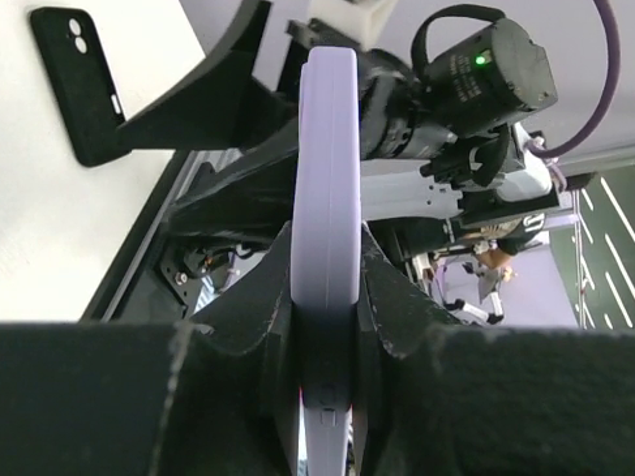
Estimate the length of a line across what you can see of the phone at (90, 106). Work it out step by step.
Real span ~ 14.7 cm
Endpoints: (56, 8), (109, 160)
Apparent span = sqrt((109 - 56)**2 + (160 - 8)**2) = 161 px
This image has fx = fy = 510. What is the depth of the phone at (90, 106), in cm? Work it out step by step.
Distance = focal length * real span / apparent span = 510 * 14.7 / 161 = 46.6 cm
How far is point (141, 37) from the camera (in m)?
0.612
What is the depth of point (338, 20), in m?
0.289
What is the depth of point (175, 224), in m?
0.235
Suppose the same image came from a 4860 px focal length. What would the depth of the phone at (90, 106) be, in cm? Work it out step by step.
Distance = focal length * real span / apparent span = 4860 * 14.7 / 161 = 443.7 cm
